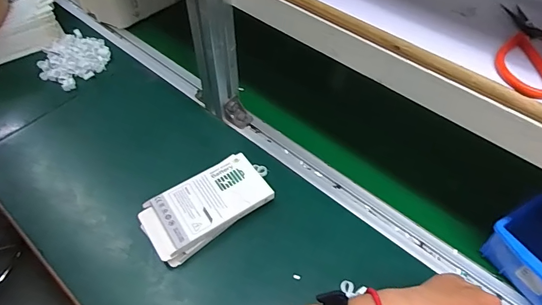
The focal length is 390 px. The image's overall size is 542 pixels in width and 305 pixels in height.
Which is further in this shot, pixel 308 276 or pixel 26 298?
pixel 26 298

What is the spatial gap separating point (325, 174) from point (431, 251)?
164 millimetres

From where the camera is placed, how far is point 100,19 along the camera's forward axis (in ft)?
2.292

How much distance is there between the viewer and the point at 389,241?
1.554 feet

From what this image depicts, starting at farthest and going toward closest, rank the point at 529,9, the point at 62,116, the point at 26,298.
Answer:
the point at 26,298, the point at 62,116, the point at 529,9

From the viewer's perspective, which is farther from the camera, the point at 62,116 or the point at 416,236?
the point at 62,116

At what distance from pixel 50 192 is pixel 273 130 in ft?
1.026

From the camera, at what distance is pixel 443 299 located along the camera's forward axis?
0.313m

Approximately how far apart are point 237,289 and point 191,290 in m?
0.051

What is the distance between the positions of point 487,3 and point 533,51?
0.083m

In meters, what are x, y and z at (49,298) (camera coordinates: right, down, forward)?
(-0.592, 0.390, 1.026)

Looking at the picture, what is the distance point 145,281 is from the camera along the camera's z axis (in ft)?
1.424

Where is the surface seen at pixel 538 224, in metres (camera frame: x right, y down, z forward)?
(0.349, 0.094, 0.513)

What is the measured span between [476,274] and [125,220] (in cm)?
42.4

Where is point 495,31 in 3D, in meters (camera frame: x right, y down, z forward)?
(0.205, -0.110, 0.356)

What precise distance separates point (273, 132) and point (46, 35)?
431 mm

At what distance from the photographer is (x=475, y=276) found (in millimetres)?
457

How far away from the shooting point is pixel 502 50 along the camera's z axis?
1.105ft

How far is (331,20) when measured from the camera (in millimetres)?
380

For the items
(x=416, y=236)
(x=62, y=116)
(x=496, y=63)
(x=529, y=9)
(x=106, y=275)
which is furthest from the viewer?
(x=62, y=116)

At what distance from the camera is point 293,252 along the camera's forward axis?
0.457 m

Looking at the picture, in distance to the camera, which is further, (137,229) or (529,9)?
(137,229)

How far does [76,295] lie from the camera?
0.430 m
